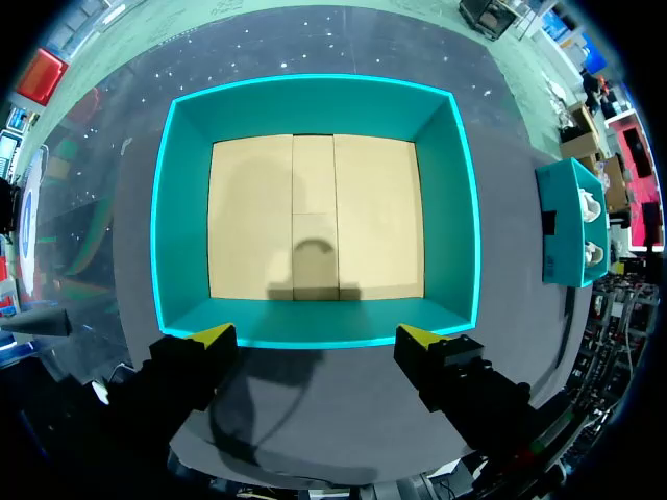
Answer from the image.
Give me the depth of the spot at pixel (238, 102). (in centimetres)
Answer:
22.8 centimeters from the camera.
Does the spot at pixel (386, 240) or the spot at pixel (455, 278) sit farther from the camera?
Answer:
Probably the spot at pixel (386, 240).
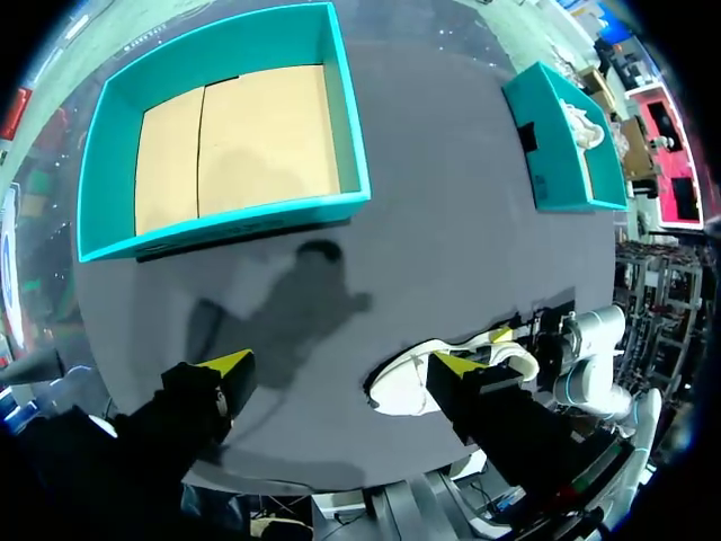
Give me the depth of the spot at pixel (305, 102). (in centimetres)
Answer:
29.9 centimeters from the camera.
Does the spot at pixel (275, 193) or the spot at pixel (456, 267) sit farther from the camera?
Answer:
Probably the spot at pixel (456, 267).
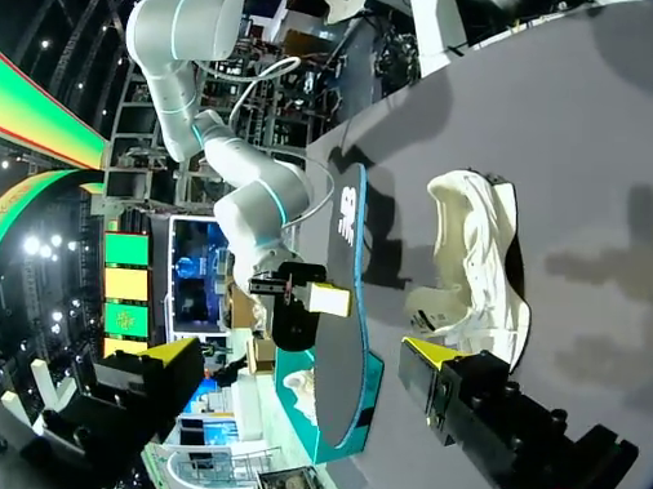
Give me the depth of the spot at pixel (92, 213). (in centimetres)
Answer:
489.6 centimeters from the camera.
Does the spot at pixel (167, 57) or the spot at pixel (337, 252) sit farther from the camera?
Answer:
Probably the spot at pixel (167, 57).
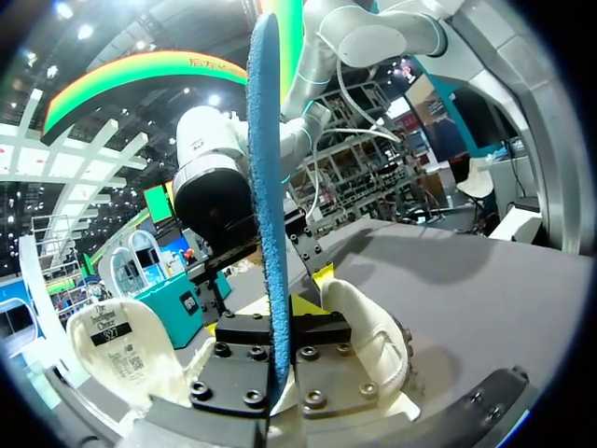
Give me the depth of the spot at pixel (201, 175). (in centimetres)
Answer:
13.3 centimeters from the camera.
Does the spot at pixel (396, 375) or the spot at pixel (183, 73) sit farther from the camera?
Answer:
Probably the spot at pixel (183, 73).
